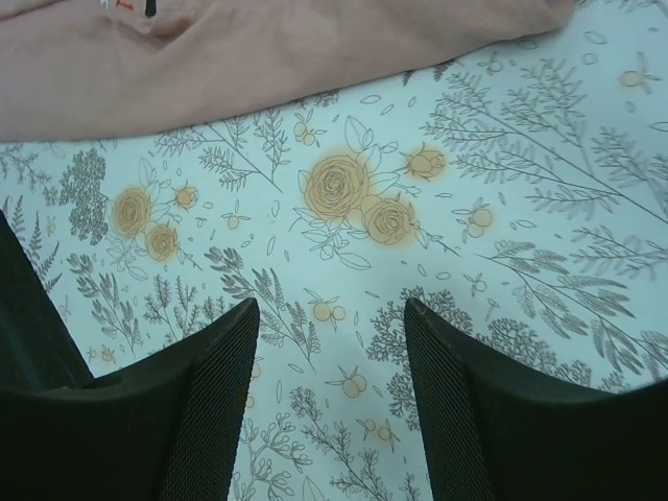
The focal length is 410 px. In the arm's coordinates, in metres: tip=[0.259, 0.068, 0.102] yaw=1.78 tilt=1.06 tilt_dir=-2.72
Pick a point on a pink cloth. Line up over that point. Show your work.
Pink cloth: at (89, 70)
Where the gripper would land: (390, 311)
Offset right in the image ≈ -0.259 m
Offset up in the image ≈ 0.205 m
Image right, in the arm's axes = (cos(yaw), sin(yaw)) = (cos(1.78), sin(1.78)) = (-0.208, 0.978)
Image up, in the arm's axes = (-sin(yaw), cos(yaw)) = (-0.978, -0.208)
Move = offset right × image right + offset up × image up = -0.259 × (-0.208, 0.978) + 0.205 × (-0.978, -0.208) = (-0.147, -0.296) m
Goal = tip + move = (0.259, 0.068) + (-0.147, -0.296) = (0.112, -0.228) m
Distance to move = √((-0.147)² + (-0.296)²) = 0.330 m
Lined up before moving (within 0.02 m)? 0.330 ≥ 0.02, so no
